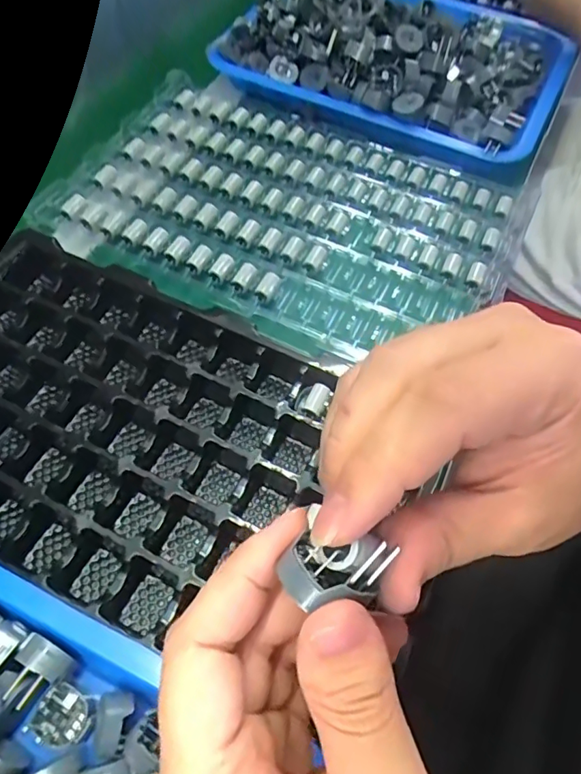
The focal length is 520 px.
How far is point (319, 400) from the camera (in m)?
0.33
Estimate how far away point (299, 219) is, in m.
0.41
